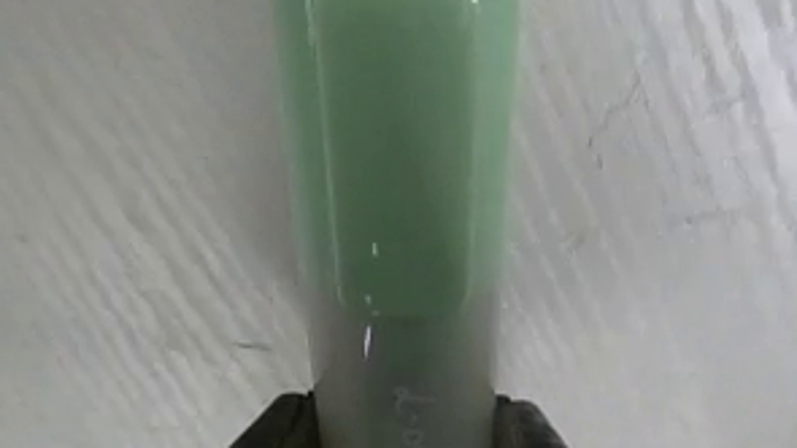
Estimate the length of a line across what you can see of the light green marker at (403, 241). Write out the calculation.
Actual size ≈ 2.2 cm
Opposite edges: (301, 241), (501, 241)
Size in pixels = 501 − 301 = 200 px
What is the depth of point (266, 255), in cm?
15.6
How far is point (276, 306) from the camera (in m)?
0.160
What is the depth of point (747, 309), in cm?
16.9
